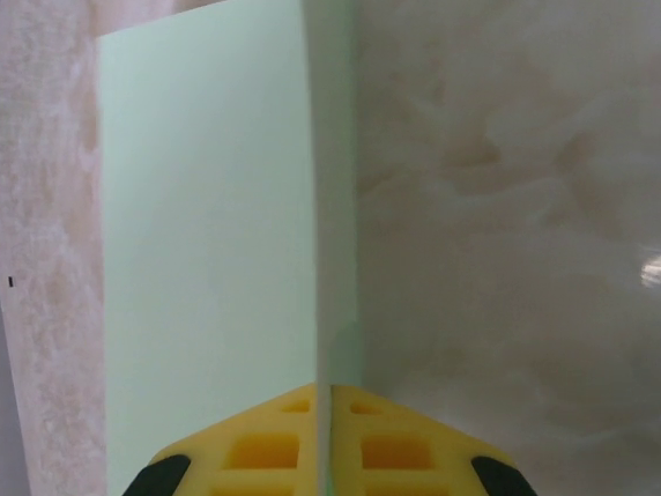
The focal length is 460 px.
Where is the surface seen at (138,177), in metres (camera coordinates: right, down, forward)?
(-0.070, -0.026, 0.164)

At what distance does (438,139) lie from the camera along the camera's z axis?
4.31 inches

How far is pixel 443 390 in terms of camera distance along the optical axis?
115 millimetres

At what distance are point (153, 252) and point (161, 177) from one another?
0.027 metres

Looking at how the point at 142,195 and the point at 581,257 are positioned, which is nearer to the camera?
the point at 581,257

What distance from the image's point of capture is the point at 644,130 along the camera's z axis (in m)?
0.081

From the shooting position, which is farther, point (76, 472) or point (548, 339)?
point (76, 472)

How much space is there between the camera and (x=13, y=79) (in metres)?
0.382

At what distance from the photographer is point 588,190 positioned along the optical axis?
0.088m

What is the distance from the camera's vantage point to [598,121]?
0.086m

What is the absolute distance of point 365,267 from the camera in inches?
5.08

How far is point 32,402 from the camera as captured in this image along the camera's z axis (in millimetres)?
427

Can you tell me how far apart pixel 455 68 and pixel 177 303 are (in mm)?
116

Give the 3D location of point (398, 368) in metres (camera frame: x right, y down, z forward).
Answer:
(0.018, 0.033, 0.124)

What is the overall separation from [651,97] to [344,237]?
0.075 meters

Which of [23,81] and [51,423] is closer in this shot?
[23,81]

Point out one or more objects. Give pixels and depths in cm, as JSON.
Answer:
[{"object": "marbled table", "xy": [521, 214], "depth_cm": 9.8}]

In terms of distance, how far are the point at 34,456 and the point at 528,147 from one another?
0.534m
